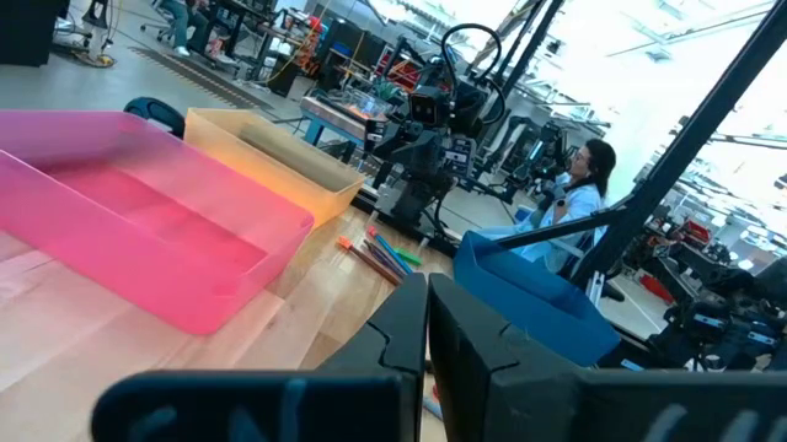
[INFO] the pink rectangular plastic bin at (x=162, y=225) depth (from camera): 40.6 cm
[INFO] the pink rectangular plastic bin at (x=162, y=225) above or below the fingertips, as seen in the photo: above
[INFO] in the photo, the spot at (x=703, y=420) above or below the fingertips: below
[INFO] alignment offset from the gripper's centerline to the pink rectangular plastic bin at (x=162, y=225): left by 25.0 cm, down by 8.4 cm
